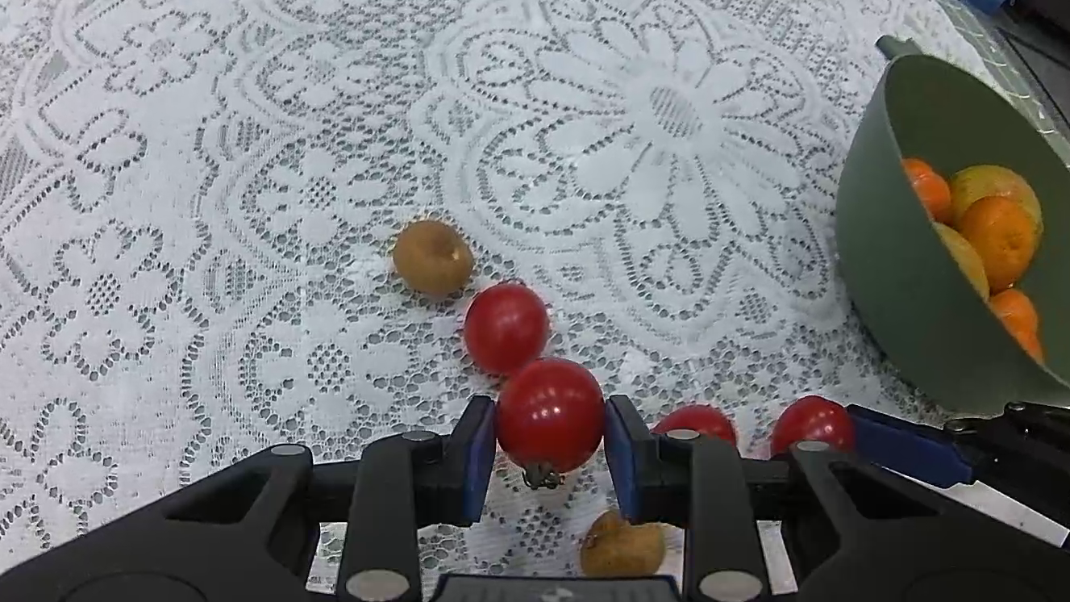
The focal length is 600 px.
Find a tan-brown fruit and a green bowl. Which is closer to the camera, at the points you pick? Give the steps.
Tan-brown fruit: at (430, 255), depth ≈ 20.4 cm
Green bowl: at (936, 113), depth ≈ 28.9 cm
Depths: 20.4 < 28.9
Closer to the camera: tan-brown fruit
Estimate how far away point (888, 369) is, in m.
0.256
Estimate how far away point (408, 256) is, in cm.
20.4
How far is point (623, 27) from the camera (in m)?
0.334
